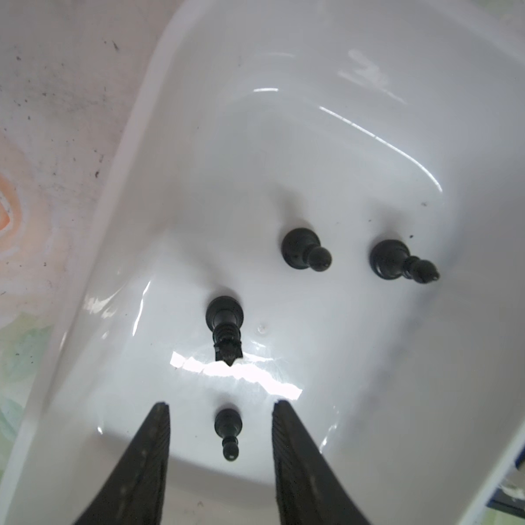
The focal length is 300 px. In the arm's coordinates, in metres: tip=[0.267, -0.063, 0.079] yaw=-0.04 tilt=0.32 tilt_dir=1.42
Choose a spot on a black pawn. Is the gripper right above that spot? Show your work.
Black pawn: pixel (227, 432)
Where the gripper would land: (215, 333)
Offset right in the image: about 0.006 m
Offset up in the image: about -0.048 m
Image right, in the arm's axes = (cos(yaw), sin(yaw)) = (cos(-0.04), sin(-0.04)) = (0.999, -0.040)
Image up, in the arm's axes = (-sin(yaw), cos(yaw)) = (0.040, 0.999)
Move = offset right * image right + offset up * image up = 0.006 * (0.999, -0.040) + (-0.048) * (0.040, 0.999) = (0.004, -0.048) m
Goal = tip + move = (0.267, -0.063) + (0.004, -0.048) = (0.271, -0.111) m
Distance to move = sqrt(0.004^2 + (-0.048)^2) = 0.048 m
Lined up (within 0.02 m)? 0.048 >= 0.02, so no
